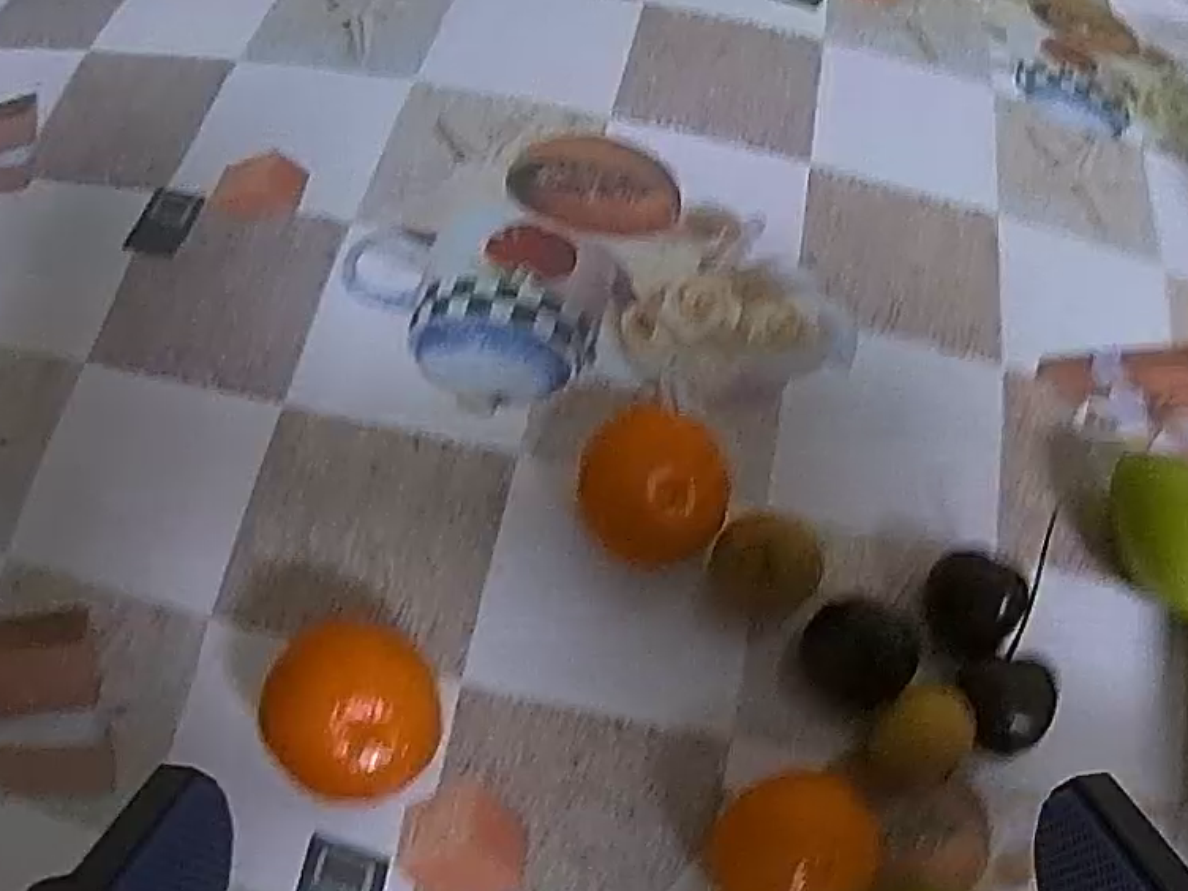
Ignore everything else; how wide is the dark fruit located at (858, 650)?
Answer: 3 cm.
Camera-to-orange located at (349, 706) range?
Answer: 19 cm.
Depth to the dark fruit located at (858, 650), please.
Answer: 22 cm.
